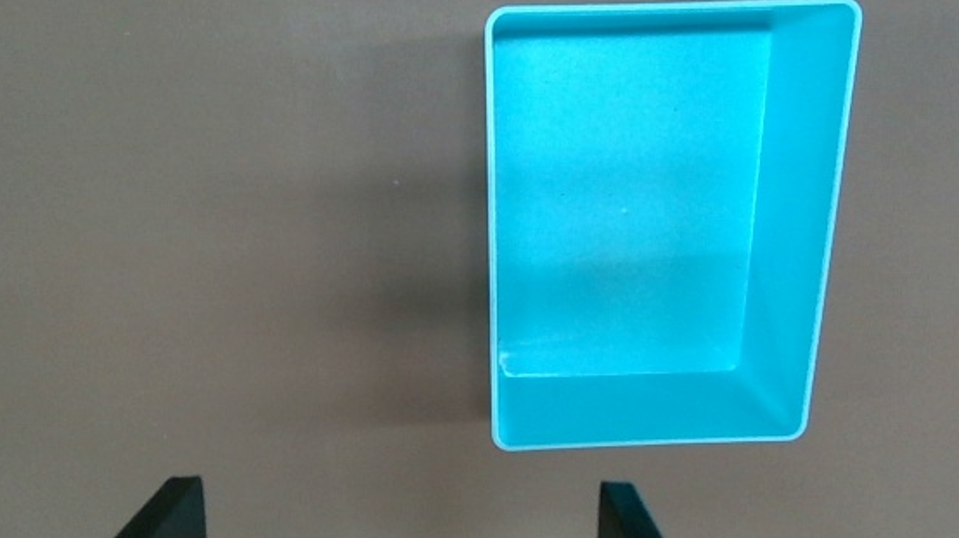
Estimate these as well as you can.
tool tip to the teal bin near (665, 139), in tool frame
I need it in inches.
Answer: 7.4 to the right, then 4.3 up, then 15.5 forward
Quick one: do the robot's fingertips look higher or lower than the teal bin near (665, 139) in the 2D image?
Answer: lower
